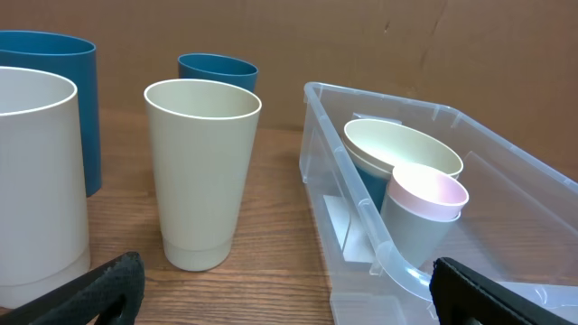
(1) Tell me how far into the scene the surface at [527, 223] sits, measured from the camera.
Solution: It's roughly 347 mm from the lens.
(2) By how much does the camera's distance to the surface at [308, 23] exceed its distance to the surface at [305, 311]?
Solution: Roughly 254 mm farther from the camera.
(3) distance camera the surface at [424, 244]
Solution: I'd estimate 301 mm.
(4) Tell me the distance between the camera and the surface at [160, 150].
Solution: Depth: 215 mm.
